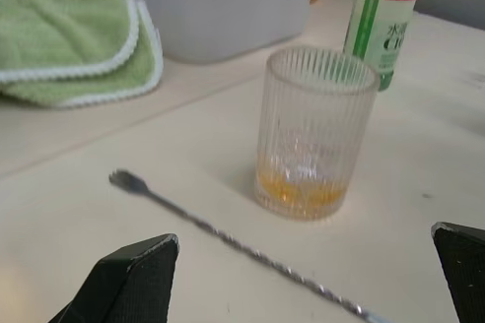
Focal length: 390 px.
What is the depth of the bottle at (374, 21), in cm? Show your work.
Real size ≈ 5.6 cm
Endpoints: (352, 15), (404, 30)
Size in pixels = √((404 - 352)² + (30 - 15)²) = 54 px
Depth = focal length · real size / size in pixels = 390 · 5.6 / 54 = 40.4 cm
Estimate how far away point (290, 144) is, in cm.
23.8
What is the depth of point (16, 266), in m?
0.224
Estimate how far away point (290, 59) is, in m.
0.248
